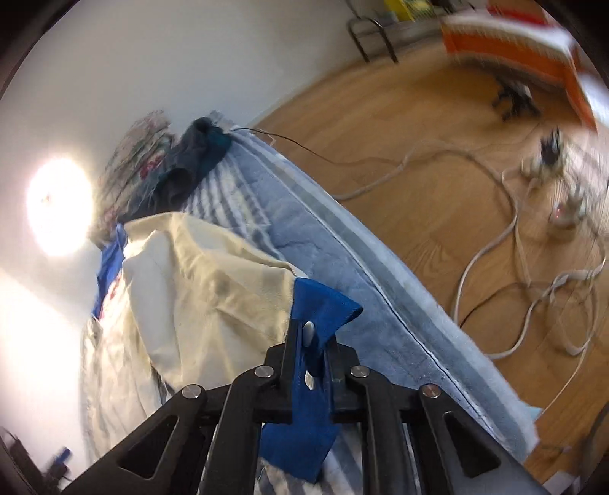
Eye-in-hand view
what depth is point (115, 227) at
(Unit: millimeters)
I'd estimate 1000 mm.
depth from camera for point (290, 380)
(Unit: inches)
It's roughly 2.9 in from the lens.
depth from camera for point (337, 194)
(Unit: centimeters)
Roughly 65.5 cm from the viewpoint.
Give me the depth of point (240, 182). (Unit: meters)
Estimated at 0.307 m.
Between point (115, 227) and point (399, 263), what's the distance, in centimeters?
I get 146.1 cm.
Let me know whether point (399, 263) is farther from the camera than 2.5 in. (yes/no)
Yes
